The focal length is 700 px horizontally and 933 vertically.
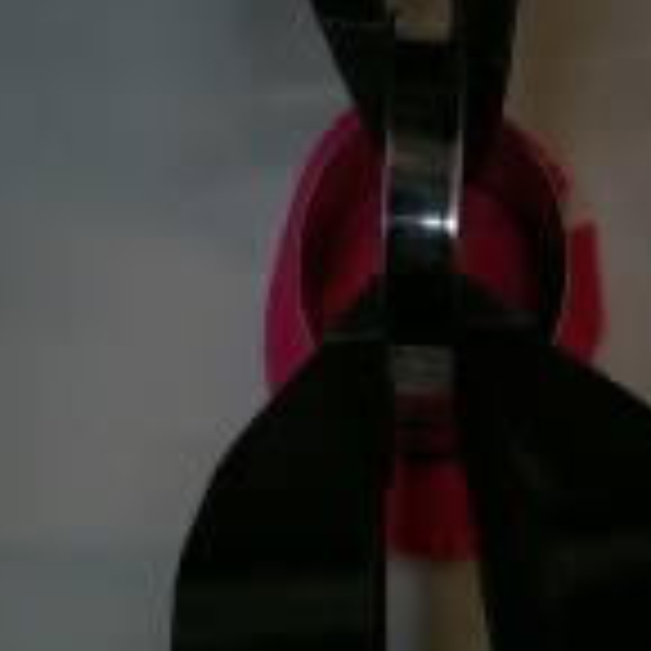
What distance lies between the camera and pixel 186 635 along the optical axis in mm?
74

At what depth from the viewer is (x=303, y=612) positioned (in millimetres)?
73

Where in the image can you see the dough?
[590, 298]

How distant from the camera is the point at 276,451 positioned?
0.095 m

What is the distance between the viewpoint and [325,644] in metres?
0.073

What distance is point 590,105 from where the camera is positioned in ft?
0.535

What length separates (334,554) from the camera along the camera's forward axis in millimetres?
76

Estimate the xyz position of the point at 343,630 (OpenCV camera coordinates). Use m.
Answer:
(0.002, 0.023, 0.073)

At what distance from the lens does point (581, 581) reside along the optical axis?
0.071 m

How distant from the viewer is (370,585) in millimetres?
74

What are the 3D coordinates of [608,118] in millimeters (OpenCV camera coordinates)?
(69, -37, 162)
